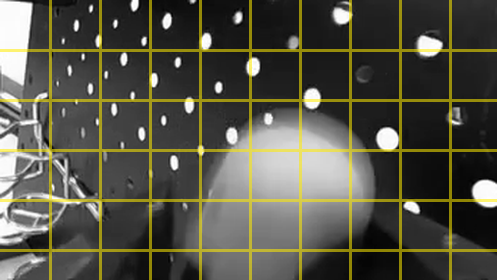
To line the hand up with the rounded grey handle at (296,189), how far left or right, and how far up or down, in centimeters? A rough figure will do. The offset is 0 centimeters right and 2 centimeters up.
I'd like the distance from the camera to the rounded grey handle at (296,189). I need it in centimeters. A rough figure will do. Maybe 7 centimeters.
